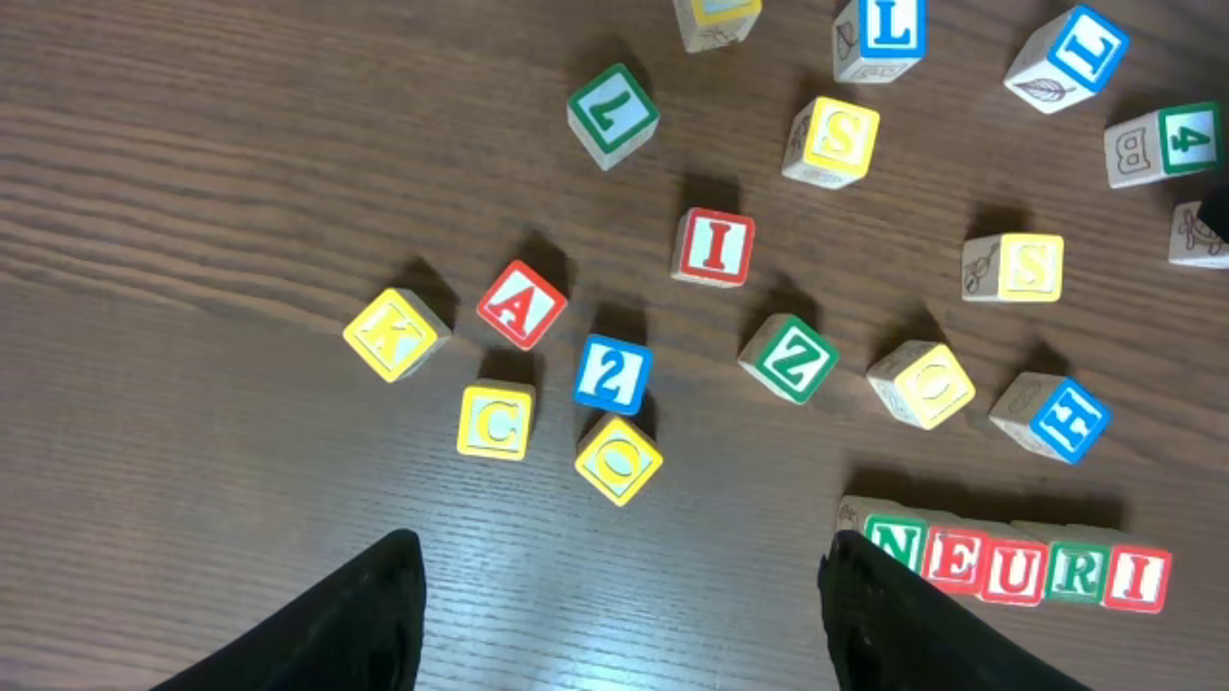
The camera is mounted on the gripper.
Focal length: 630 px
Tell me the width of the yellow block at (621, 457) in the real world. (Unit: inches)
roughly 1.3 in
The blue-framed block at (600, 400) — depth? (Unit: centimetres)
Its depth is about 27.4 cm.
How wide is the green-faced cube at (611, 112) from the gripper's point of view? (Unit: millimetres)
Around 34 mm across.
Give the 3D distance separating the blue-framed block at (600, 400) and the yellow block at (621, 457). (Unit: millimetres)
They're about 27 mm apart.
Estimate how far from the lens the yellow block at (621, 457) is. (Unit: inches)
Roughly 10.9 in from the viewpoint.
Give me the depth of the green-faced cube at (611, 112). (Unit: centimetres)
26.8 cm.
